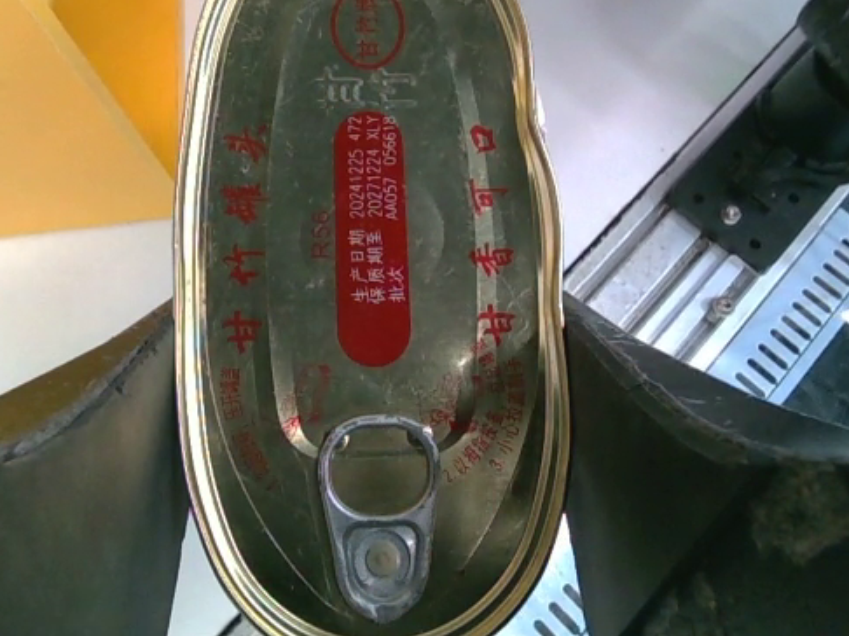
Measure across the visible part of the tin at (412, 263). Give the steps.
Actual size ≈ 7.0 cm
Edges: (177, 272), (558, 258)
Size in pixels = √((558 - 177)² + (272 - 258)²) = 381 px
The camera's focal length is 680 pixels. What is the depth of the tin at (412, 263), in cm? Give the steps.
Depth = focal length × actual size / size in pixels = 680 × 7.0 / 381 = 12.5 cm
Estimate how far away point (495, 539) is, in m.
0.115
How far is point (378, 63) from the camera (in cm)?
13.6
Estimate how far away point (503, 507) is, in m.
0.116
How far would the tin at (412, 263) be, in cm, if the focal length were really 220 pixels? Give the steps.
Depth = focal length × actual size / size in pixels = 220 × 7.0 / 381 = 4.0 cm
